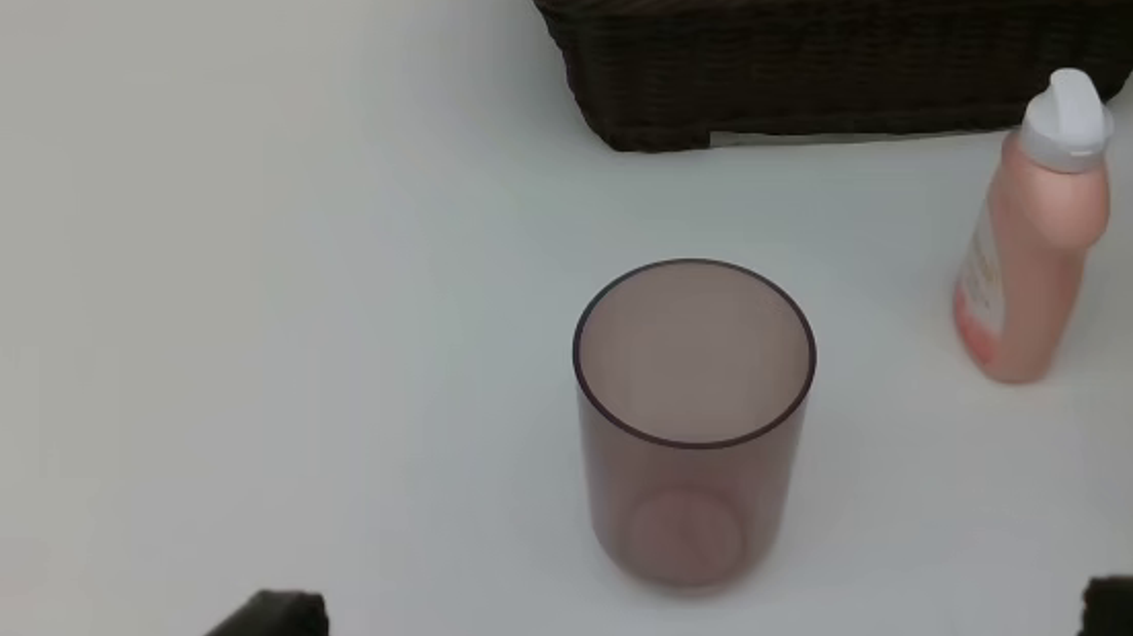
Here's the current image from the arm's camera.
With x counting up from the image's left edge, would assigning the pink bottle at [1047, 202]'s x to the mauve cup by mistake give an x that is too large or too small?

too large

If the mauve cup started tipping sideways toward the pink bottle at [1047, 202], which side of the mauve cup, right or left as the camera sees it, would need a brace?

right

